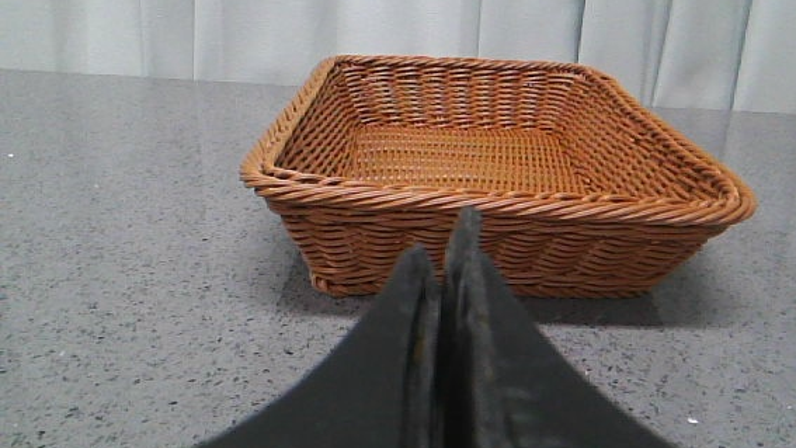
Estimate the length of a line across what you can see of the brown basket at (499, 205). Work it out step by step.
Physical size: about 24.2 cm
Edges: (240, 176), (737, 176)
Size in pixels = 737 - 240 = 497 px
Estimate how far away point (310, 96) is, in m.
0.47
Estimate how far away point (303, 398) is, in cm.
7.2
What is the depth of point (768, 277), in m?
0.39
